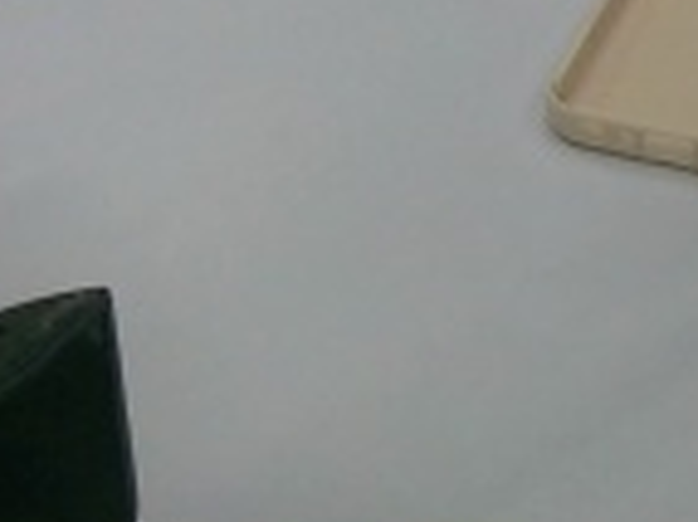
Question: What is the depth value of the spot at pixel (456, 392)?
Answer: I'd estimate 24.4 centimetres.

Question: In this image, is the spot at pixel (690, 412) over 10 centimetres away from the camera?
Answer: yes

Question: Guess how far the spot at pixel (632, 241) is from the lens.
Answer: It's about 27.0 centimetres away.

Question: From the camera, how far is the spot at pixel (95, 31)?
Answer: I'd estimate 38.4 centimetres.

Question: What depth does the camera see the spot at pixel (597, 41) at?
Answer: Close to 33.2 centimetres.

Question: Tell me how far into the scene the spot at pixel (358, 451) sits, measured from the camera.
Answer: 23.6 centimetres or so.

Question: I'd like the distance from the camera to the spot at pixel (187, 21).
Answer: 38.2 centimetres or so.

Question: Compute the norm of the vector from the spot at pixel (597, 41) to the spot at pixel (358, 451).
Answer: Close to 16.6 centimetres.

